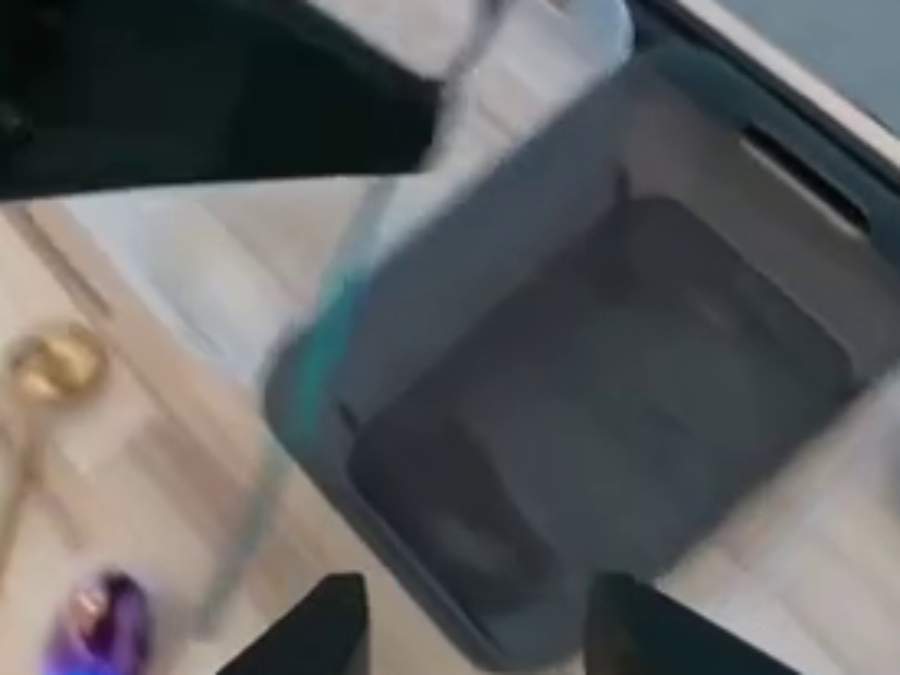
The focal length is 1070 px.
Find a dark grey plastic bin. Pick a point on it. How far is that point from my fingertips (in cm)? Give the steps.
Where the fingertips would meet: pixel (494, 608), depth ≈ 10.9 cm
Dark grey plastic bin: pixel (649, 306), depth ≈ 41.9 cm
Ahead = object depth − fingertip depth = 41.9 − 10.9 = 31.0 cm
Right of the fingertips ≈ 9.1 cm
Down from the fingertips ≈ -6.6 cm
Straight-line distance = √(ahead² + right² + down²) = √(31.0² + 9.1² + (-6.6)²) = 33.0 cm
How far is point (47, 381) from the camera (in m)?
0.447
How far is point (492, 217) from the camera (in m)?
0.381
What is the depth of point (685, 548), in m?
0.390
